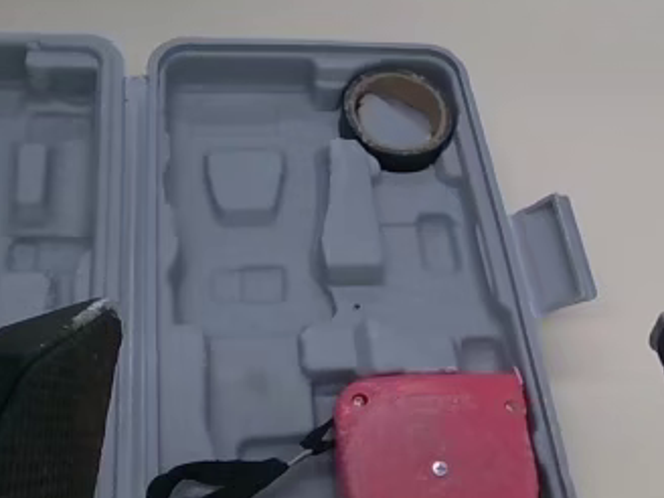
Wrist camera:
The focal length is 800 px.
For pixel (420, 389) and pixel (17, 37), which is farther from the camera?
pixel (17, 37)
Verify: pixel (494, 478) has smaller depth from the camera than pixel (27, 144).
yes
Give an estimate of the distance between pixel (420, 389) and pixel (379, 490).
3.2 cm
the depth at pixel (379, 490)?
21.6 cm
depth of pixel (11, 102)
28.2 cm
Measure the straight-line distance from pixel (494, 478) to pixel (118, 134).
16.4 cm
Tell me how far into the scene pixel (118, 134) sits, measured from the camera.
26.8 cm
